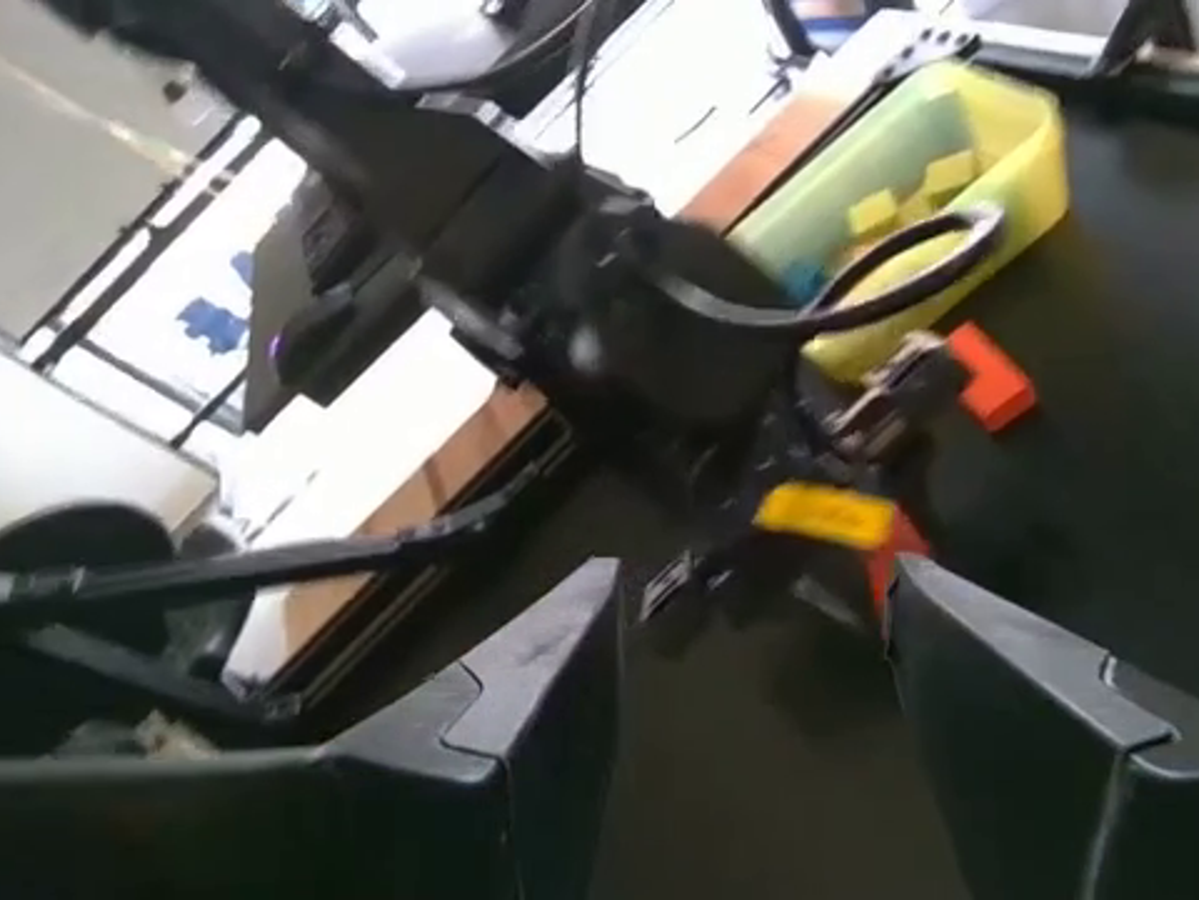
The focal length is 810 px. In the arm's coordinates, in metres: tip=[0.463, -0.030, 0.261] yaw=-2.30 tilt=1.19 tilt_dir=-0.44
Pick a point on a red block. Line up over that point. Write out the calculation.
Red block: pixel (992, 378)
Spot straight below the gripper: below the image
Error right in the image ~ 0.010 m
Error up in the image ~ 0.250 m
Image right, in the arm's axes = (cos(yaw), sin(yaw)) = (cos(-2.30), sin(-2.30)) = (-0.666, -0.746)
Image up, in the arm's axes = (-sin(yaw), cos(yaw)) = (0.746, -0.666)
Move = error right * image right + error up * image up = 0.010 * (-0.666, -0.746) + 0.250 * (0.746, -0.666) = (0.180, -0.174) m
Target = tip + move = (0.463, -0.030) + (0.180, -0.174) = (0.643, -0.204) m
Length of the move = sqrt(0.180**2 + (-0.174)**2) = 0.250 m
Lined up to begin with (within 0.02 m)? 0.250 >= 0.02, so no
